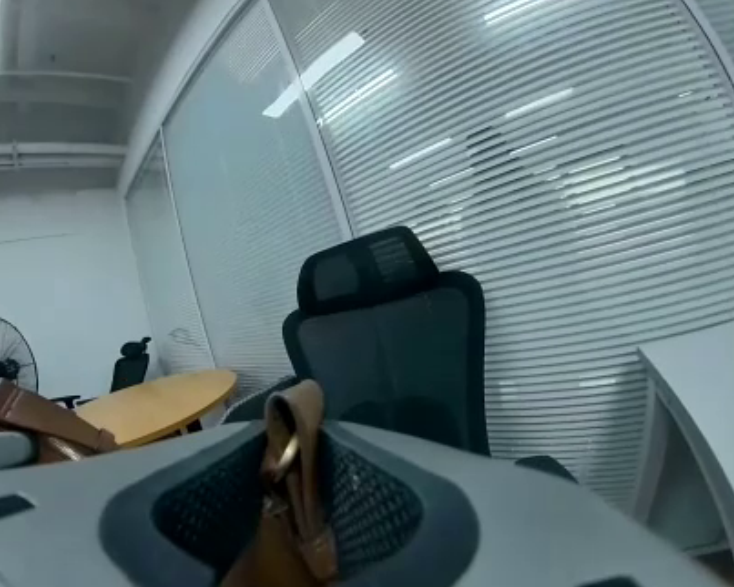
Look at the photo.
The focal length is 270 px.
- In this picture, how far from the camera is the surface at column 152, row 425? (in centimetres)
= 68.3
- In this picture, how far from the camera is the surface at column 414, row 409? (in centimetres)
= 65.2
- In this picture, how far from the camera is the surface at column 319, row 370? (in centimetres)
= 72.4
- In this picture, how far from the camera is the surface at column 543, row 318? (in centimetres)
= 61.1
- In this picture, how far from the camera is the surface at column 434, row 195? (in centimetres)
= 67.8
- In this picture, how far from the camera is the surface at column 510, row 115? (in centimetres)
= 55.1
